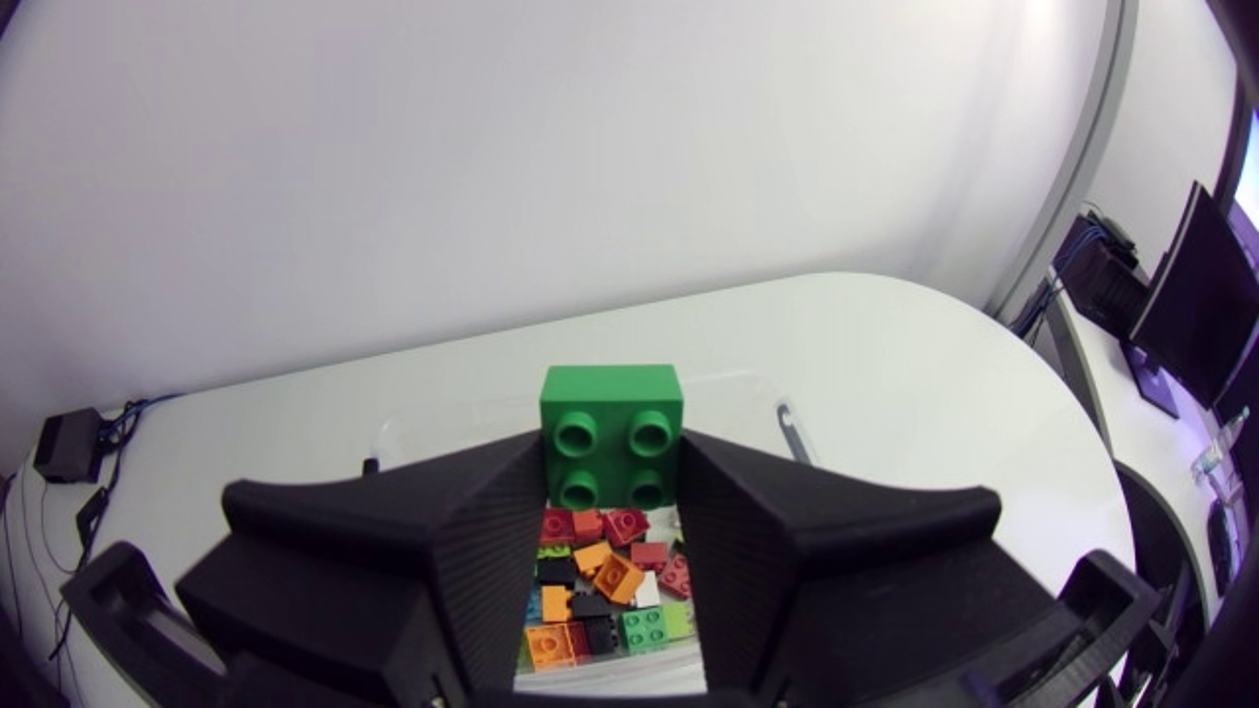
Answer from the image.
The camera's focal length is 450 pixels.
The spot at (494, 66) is 33.1 cm above the table.
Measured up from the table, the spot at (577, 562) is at 3.7 cm.
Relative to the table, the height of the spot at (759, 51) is 34.9 cm.
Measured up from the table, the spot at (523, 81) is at 31.3 cm.
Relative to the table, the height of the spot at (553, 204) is 16.9 cm.
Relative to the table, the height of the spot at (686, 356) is 0.0 cm.
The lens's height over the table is 41.4 cm.
